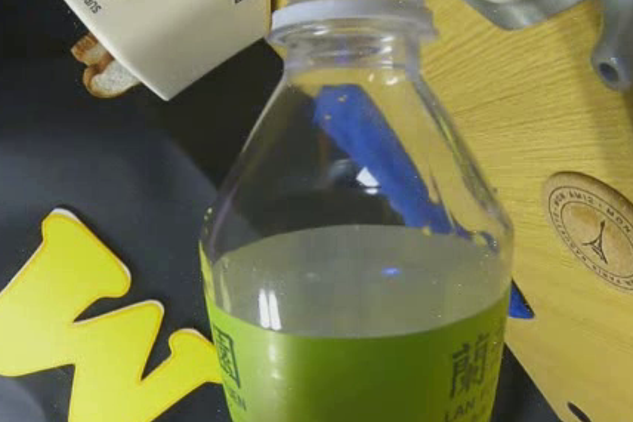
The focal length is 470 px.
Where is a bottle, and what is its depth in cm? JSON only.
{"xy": [354, 234], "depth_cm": 6.9}
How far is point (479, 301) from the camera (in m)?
0.075
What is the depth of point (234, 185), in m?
0.078
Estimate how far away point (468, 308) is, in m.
0.074
